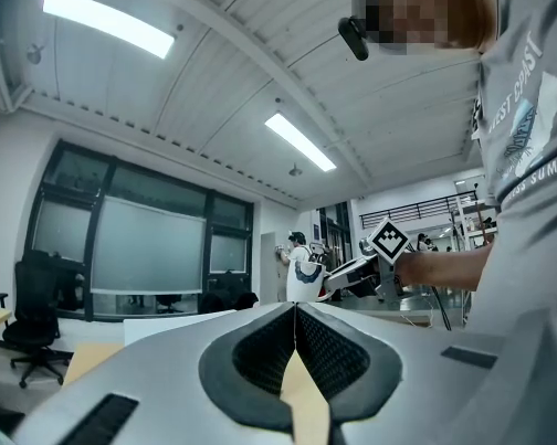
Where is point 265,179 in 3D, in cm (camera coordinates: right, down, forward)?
(-27.2, -89.9, 343.4)

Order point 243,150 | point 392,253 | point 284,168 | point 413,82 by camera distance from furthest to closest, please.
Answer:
1. point 284,168
2. point 243,150
3. point 413,82
4. point 392,253

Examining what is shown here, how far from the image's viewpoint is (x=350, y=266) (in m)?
0.326

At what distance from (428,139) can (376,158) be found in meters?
0.925

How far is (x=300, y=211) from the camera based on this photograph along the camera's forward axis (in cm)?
446.2

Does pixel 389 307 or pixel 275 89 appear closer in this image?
pixel 275 89

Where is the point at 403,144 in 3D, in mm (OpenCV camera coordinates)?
(1952, -1254, 2068)

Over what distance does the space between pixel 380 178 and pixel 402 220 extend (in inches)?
142.56

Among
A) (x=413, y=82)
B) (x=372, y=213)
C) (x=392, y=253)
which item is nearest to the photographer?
(x=392, y=253)

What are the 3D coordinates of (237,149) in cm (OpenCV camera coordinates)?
(-67.0, -115.2, 251.5)

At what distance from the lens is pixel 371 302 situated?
11.328 feet

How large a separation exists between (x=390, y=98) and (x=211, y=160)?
2813mm

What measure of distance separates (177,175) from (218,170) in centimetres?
70.4

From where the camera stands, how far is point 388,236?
0.277m

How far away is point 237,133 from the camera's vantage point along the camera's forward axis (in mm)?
2155

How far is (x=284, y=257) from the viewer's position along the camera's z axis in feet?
9.778

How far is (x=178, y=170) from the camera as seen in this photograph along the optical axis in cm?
249.2

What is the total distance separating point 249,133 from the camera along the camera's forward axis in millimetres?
2164

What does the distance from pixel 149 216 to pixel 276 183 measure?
2.490 metres

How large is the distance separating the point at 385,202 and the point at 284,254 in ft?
16.414

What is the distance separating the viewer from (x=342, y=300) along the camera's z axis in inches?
155.97

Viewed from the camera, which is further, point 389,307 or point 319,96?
point 389,307

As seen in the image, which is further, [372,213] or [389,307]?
[372,213]
